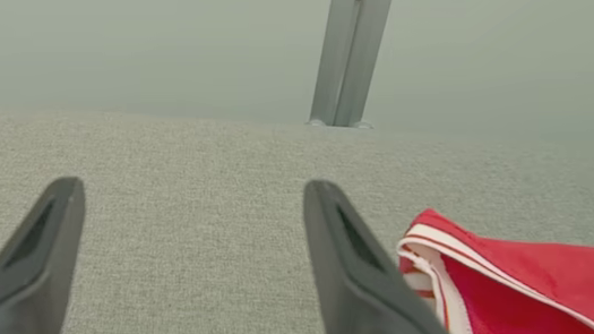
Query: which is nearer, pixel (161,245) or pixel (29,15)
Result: pixel (161,245)
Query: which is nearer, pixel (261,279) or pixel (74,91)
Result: pixel (261,279)
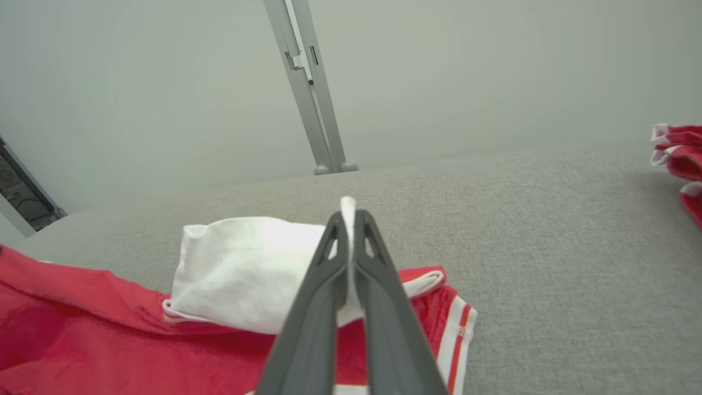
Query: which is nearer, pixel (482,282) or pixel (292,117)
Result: pixel (482,282)
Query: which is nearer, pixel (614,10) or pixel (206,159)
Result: pixel (614,10)
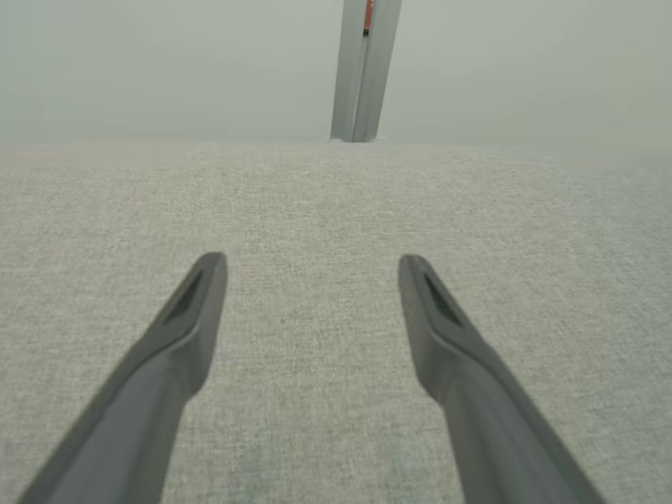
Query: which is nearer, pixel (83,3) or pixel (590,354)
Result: pixel (590,354)
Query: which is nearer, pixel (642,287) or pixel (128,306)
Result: pixel (128,306)
